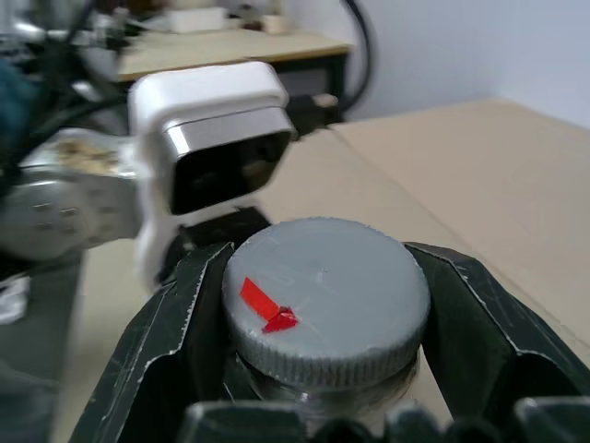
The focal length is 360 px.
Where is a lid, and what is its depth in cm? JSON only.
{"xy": [324, 299], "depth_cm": 7.8}
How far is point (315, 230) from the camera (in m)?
0.099
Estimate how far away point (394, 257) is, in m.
0.087
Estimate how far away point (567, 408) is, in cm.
5.3
